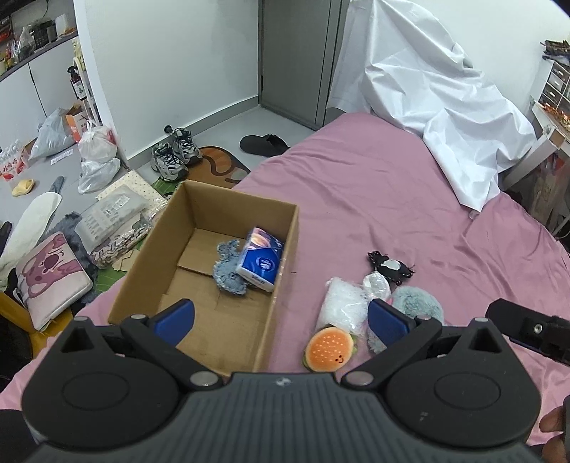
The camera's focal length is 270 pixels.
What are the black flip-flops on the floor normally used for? Wearing on the feet
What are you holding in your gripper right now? Nothing
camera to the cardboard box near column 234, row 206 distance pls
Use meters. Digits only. 0.327
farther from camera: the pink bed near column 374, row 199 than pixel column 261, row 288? Yes.
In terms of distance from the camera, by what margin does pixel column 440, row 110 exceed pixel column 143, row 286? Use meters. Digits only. 0.297
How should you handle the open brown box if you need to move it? Keep it upright and support it from below so that the items inside don't fall out.
